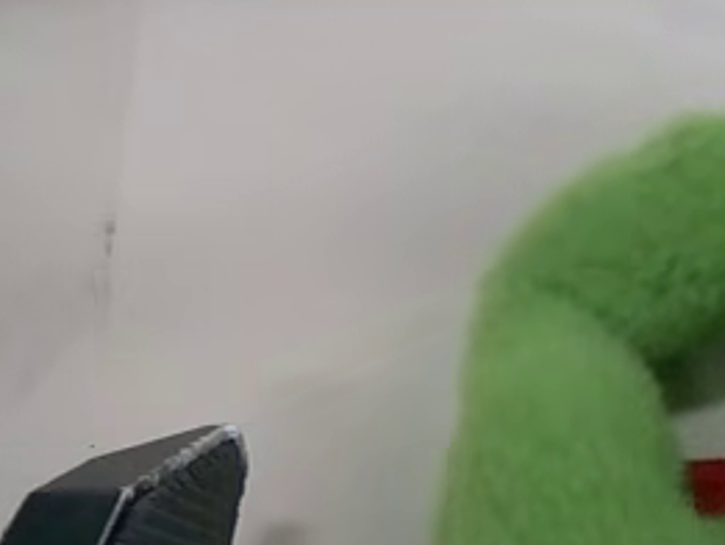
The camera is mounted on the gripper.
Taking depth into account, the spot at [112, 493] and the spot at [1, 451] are 2.3 inches apart.
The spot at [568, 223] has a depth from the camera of 4.9 inches.
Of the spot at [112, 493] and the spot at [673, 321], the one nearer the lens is the spot at [112, 493].
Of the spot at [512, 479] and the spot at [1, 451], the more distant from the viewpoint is the spot at [1, 451].
